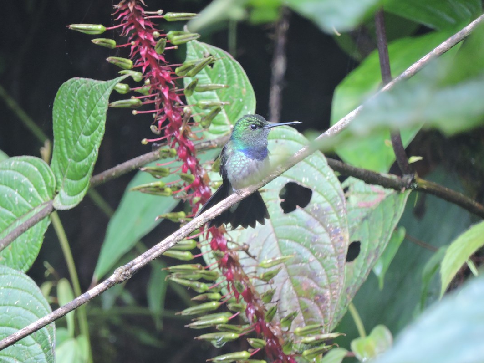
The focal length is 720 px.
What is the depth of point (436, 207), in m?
0.614
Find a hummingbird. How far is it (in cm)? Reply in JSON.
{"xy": [243, 172], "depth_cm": 46.6}
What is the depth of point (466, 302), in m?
0.218
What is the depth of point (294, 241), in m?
0.436
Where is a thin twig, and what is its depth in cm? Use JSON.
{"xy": [387, 80], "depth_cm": 43.9}
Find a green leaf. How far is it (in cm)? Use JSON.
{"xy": [301, 237], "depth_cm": 43.6}
